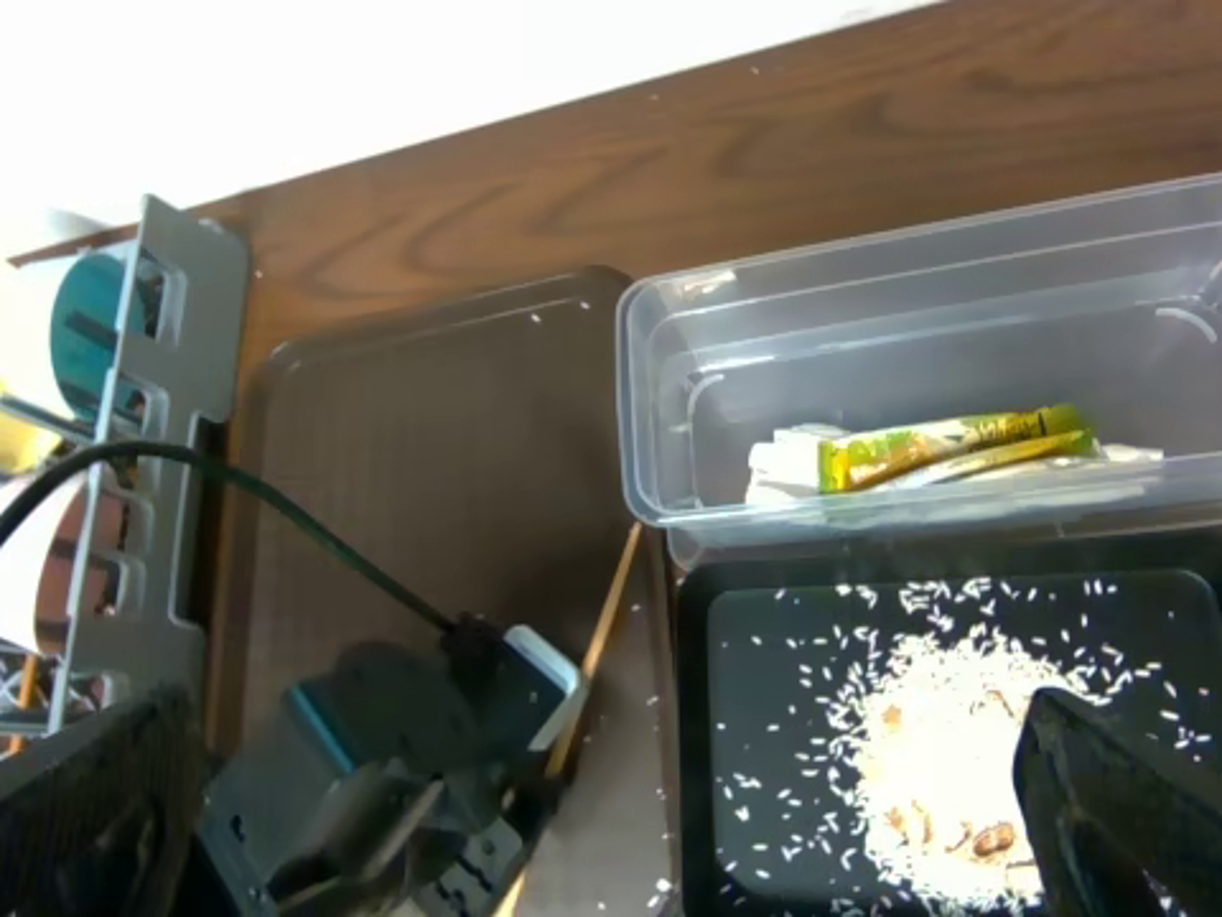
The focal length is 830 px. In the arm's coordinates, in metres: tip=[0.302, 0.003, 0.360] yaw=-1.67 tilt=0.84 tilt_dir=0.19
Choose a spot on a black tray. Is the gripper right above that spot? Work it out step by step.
Black tray: at (1220, 645)
Going straight down, the gripper lands at: (820, 771)
Gap right in the image ≈ 0.187 m
Gap up in the image ≈ 0.055 m
Image right, in the arm's axes = (cos(yaw), sin(yaw)) = (cos(-1.67), sin(-1.67)) = (-0.099, -0.995)
Image up, in the arm's axes = (-sin(yaw), cos(yaw)) = (0.995, -0.099)
Move = gap right × image right + gap up × image up = 0.187 × (-0.099, -0.995) + 0.055 × (0.995, -0.099) = (0.036, -0.192) m
Goal = tip + move = (0.302, 0.003) + (0.036, -0.192) = (0.338, -0.189) m
Distance to move = √(0.036² + (-0.192)²) = 0.195 m
Lined up (within 0.02 m)? 0.195 ≥ 0.02, so no
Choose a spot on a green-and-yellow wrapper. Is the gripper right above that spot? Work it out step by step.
Green-and-yellow wrapper: at (869, 459)
Going straight down, the gripper lands at: (820, 771)
Gap right in the image ≈ 0.040 m
Gap up in the image ≈ 0.151 m
Image right, in the arm's axes = (cos(yaw), sin(yaw)) = (cos(-1.67), sin(-1.67)) = (-0.099, -0.995)
Image up, in the arm's axes = (-sin(yaw), cos(yaw)) = (0.995, -0.099)
Move = gap right × image right + gap up × image up = 0.040 × (-0.099, -0.995) + 0.151 × (0.995, -0.099) = (0.146, -0.055) m
Goal = tip + move = (0.302, 0.003) + (0.146, -0.055) = (0.448, -0.052) m
Distance to move = √(0.146² + (-0.055)²) = 0.156 m
Lined up (within 0.02 m)? 0.156 ≥ 0.02, so no
